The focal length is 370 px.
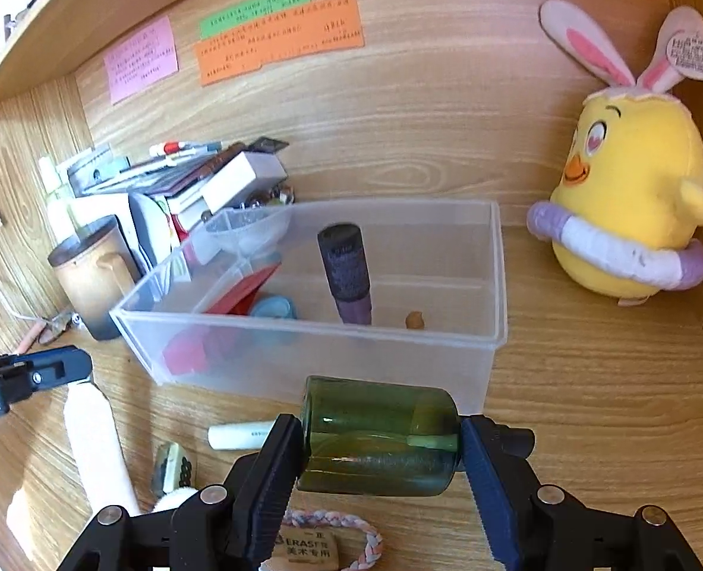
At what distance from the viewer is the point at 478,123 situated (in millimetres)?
335

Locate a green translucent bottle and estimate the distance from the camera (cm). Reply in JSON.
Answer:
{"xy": [380, 435], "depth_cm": 10.4}

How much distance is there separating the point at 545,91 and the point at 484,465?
13.95 inches

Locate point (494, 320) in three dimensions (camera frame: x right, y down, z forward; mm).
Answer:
(65, 15, 158)

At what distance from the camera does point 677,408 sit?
0.518 ft

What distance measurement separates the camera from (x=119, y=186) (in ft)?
1.14

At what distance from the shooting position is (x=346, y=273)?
22.0 cm

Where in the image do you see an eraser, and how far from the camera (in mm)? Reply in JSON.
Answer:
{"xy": [302, 552], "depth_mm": 130}

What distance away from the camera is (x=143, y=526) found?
0.06m

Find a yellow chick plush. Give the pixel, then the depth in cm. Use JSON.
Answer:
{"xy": [629, 202], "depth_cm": 18.9}

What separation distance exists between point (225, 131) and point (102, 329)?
0.907 ft

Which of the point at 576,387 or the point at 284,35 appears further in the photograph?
the point at 284,35

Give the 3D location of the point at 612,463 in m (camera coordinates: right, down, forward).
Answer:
(0.144, 0.094, 0.147)

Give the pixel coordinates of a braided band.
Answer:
(357, 570)

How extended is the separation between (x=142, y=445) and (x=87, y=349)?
201 millimetres

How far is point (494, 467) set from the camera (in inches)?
3.07

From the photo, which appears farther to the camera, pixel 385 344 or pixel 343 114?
pixel 343 114

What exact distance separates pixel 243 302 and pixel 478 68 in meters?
0.31

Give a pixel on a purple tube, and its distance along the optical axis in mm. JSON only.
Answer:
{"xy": [346, 272], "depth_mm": 220}

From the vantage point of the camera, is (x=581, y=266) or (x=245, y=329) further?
(x=581, y=266)

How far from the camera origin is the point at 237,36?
34.1 cm

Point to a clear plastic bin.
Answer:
[481, 350]

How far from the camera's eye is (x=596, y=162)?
0.690ft
